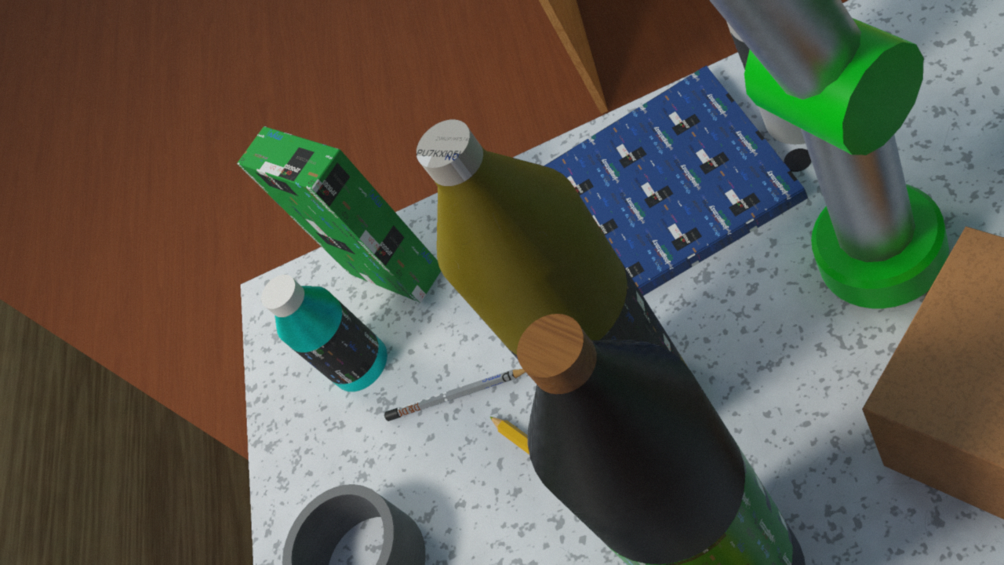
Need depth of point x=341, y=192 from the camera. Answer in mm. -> 813 mm.
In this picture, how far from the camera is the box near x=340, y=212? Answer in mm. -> 818 mm.
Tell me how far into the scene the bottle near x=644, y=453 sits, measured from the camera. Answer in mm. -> 477 mm.
